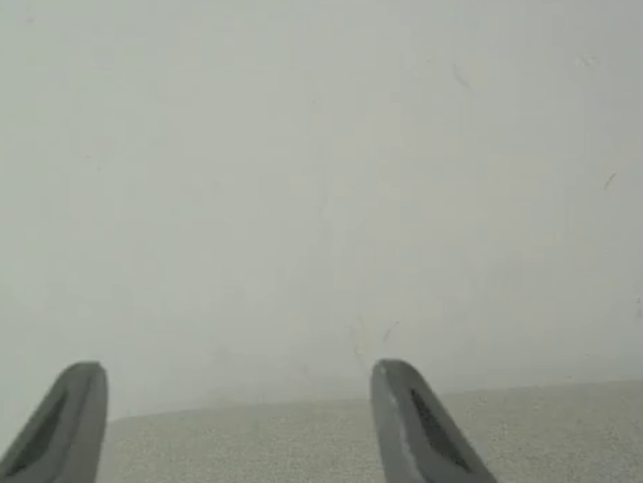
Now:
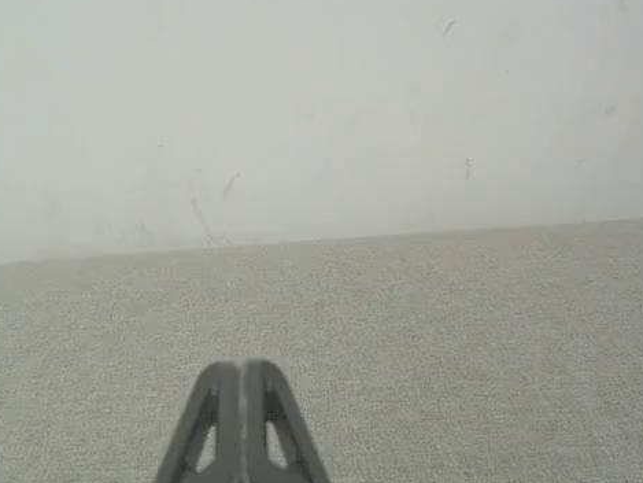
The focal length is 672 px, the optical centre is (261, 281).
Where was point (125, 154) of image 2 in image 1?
[290, 304]
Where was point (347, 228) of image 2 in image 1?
[510, 373]
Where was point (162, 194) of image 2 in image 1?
[324, 340]
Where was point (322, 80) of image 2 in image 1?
[481, 233]
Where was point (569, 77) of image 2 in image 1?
out of view
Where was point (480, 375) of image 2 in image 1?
out of view
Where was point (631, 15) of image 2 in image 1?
out of view
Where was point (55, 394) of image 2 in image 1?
out of view
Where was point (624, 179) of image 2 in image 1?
out of view
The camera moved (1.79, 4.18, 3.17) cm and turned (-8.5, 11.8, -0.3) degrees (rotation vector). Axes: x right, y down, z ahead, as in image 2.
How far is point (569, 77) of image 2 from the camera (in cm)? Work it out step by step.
Same point in image 1: out of view, so can't triangulate
Depth ≈ 56.6 cm
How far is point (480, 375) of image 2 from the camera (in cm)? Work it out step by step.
Same point in image 1: out of view, so can't triangulate
Depth ≈ 33.1 cm
